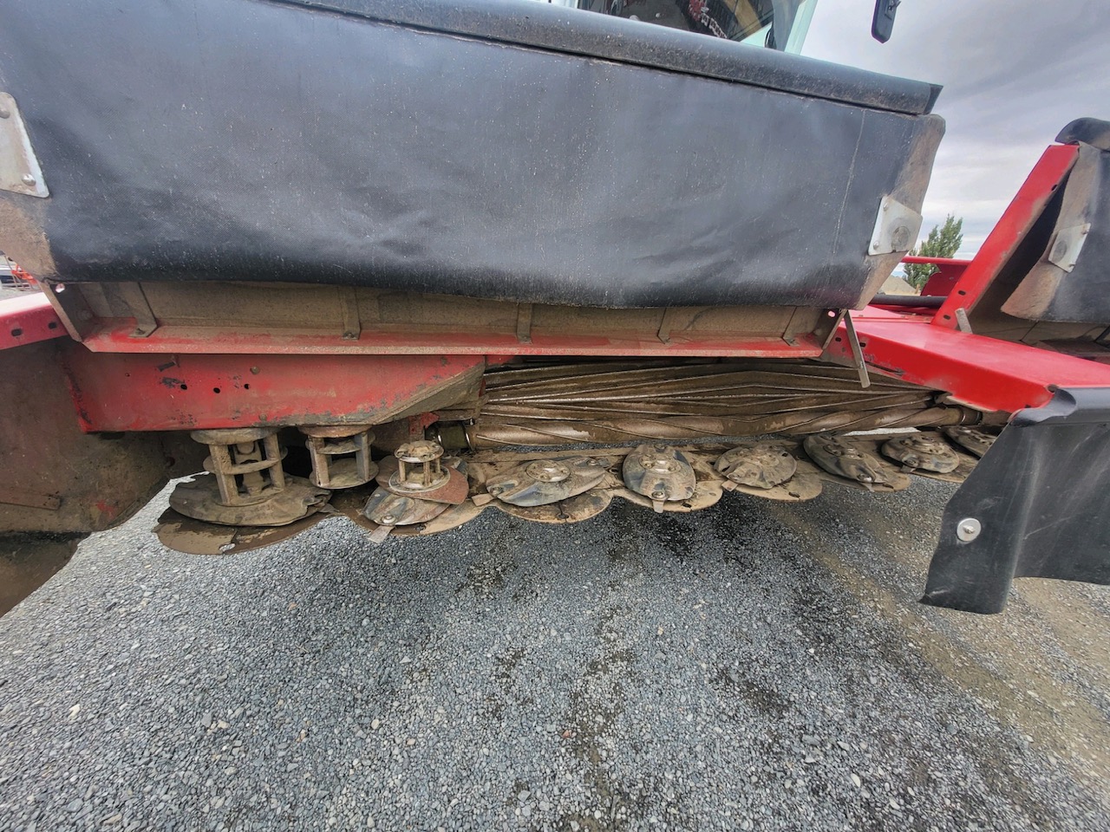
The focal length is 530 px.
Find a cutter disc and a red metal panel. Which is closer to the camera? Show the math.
Cutter disc: at (563, 508), depth ~ 183.1 cm
Red metal panel: at (437, 345), depth ~ 145.3 cm
Comparison: 145.3 < 183.1
Answer: red metal panel
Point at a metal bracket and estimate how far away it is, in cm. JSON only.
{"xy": [856, 351], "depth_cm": 169.3}
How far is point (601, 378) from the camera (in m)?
1.955
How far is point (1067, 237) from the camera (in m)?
1.899
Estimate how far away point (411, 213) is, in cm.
121.5
